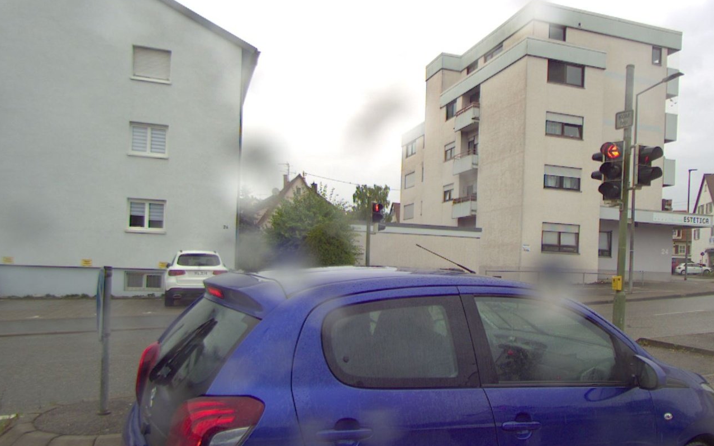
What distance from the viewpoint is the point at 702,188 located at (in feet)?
232

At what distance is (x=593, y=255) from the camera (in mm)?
30127

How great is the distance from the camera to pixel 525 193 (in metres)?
29.1

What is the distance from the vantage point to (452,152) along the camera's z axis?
3644 centimetres

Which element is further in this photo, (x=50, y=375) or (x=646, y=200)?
(x=646, y=200)

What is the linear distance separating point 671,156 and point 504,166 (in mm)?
12451

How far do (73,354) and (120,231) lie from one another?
14.3 feet

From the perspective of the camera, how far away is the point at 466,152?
112 feet

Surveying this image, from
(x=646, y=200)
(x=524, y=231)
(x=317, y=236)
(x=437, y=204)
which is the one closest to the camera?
(x=317, y=236)

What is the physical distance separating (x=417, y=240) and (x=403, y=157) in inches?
1271

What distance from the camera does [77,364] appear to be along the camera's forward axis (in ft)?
63.0

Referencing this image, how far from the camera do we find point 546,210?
29.5 metres

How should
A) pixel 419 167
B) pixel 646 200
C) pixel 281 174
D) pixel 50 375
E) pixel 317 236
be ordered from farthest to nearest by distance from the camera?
pixel 281 174 → pixel 419 167 → pixel 646 200 → pixel 50 375 → pixel 317 236

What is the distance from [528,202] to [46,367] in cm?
2294

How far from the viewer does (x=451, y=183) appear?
3693 centimetres

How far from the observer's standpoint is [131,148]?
2039 centimetres

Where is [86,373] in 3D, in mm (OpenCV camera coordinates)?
(-9394, 5063, 19412)

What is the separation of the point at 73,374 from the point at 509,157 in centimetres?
2284

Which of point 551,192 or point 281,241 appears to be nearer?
point 281,241

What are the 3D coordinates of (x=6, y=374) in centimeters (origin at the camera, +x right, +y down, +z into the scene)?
(-1165, 489, 1871)

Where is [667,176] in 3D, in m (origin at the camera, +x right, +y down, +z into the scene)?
(19.70, -2.84, 34.11)

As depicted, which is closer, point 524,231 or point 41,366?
point 41,366

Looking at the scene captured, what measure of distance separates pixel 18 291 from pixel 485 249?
906 inches
